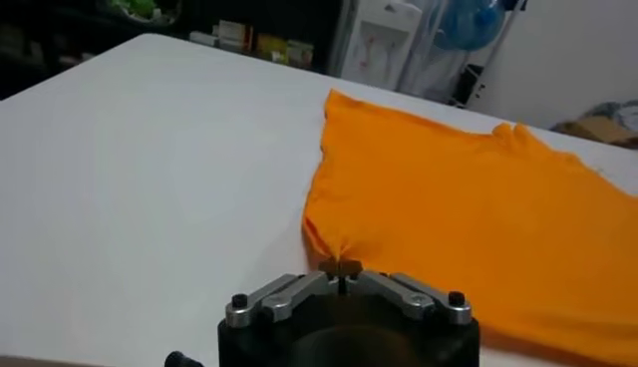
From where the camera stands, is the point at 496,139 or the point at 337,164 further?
the point at 496,139

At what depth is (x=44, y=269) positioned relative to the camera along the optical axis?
22.2 centimetres

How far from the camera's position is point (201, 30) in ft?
5.978

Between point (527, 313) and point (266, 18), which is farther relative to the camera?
point (266, 18)

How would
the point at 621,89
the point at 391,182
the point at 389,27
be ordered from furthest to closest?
the point at 621,89
the point at 389,27
the point at 391,182

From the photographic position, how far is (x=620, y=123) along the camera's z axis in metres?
2.029

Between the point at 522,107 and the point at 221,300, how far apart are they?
2.457 metres

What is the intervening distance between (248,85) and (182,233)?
0.347 metres

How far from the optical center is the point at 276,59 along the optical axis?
5.593 feet

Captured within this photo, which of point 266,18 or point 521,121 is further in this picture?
point 521,121

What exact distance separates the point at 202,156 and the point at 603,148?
2.848 feet

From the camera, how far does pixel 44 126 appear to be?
0.342 metres

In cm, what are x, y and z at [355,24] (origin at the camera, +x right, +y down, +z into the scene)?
(15.5, -74.9, 151.0)

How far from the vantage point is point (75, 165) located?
12.11 inches

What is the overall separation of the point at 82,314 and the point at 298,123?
1.142 ft

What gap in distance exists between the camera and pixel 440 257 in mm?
322

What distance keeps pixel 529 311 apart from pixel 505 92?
2.195m

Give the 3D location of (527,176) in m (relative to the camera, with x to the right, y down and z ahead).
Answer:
(0.328, -0.017, 0.518)

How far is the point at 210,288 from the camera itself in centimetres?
24.0

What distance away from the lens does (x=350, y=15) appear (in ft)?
5.141

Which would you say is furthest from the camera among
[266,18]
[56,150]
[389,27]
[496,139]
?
[266,18]

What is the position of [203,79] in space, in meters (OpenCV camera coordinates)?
(-0.191, -0.173, 0.526)

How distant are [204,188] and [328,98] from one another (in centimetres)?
31.5
